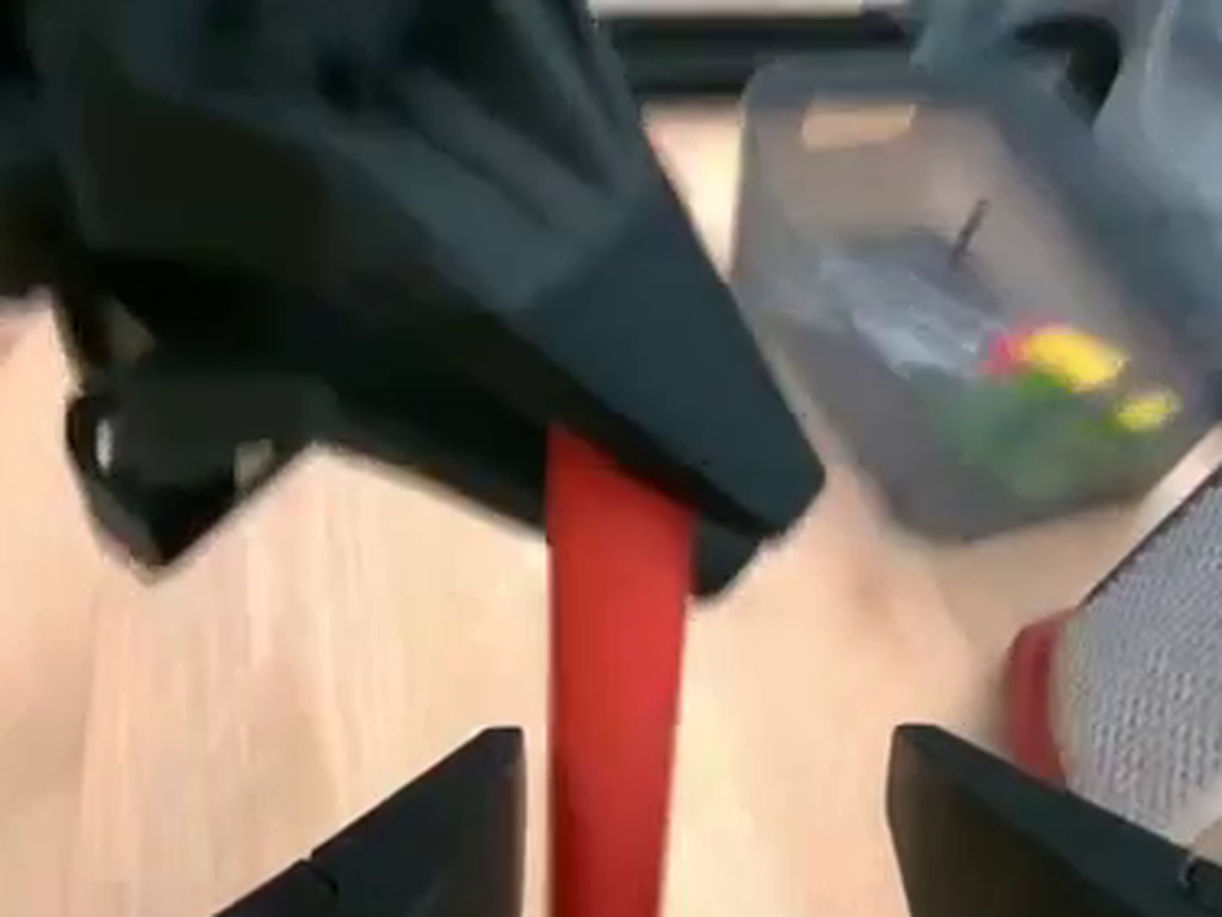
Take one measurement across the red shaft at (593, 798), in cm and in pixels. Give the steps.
Real size ≈ 1.2 cm
Edge pixels: (550, 798), (667, 798)
Size in pixels = 667 − 550 = 117 px
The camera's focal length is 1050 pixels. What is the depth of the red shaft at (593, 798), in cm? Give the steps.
Depth = focal length × real size ÷ size in pixels = 1050 × 1.2 ÷ 117 = 10.8 cm
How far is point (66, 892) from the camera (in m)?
0.281
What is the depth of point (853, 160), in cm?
46.7
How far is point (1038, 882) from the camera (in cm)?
7.6
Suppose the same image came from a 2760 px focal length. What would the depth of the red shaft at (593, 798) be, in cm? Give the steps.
Depth = focal length × real size ÷ size in pixels = 2760 × 1.2 ÷ 117 = 28.3 cm
